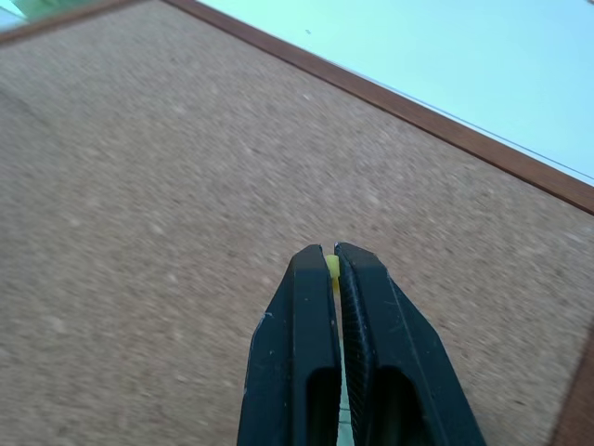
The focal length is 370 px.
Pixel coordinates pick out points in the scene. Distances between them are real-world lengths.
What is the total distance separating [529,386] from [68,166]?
0.213m

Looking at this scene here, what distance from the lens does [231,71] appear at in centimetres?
23.5

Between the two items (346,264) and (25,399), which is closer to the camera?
(346,264)

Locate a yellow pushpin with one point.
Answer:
[331,268]

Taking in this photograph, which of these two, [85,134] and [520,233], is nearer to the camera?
[520,233]

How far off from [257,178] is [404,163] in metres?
0.075

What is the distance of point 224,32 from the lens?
0.883 feet

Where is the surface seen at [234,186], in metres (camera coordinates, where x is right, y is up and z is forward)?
(-0.027, 0.017, 0.172)

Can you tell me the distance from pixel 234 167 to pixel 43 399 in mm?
117

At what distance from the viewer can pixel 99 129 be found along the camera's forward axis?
0.194m

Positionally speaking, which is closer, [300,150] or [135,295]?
[135,295]

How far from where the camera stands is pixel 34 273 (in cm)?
13.9

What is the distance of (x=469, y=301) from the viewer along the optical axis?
0.456 ft

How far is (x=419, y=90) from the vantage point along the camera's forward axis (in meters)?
0.244

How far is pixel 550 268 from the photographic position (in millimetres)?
149

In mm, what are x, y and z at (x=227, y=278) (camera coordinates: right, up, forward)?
(-25, -22, 142)

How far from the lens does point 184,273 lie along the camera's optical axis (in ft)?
0.466

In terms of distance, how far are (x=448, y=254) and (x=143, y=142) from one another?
6.22 inches
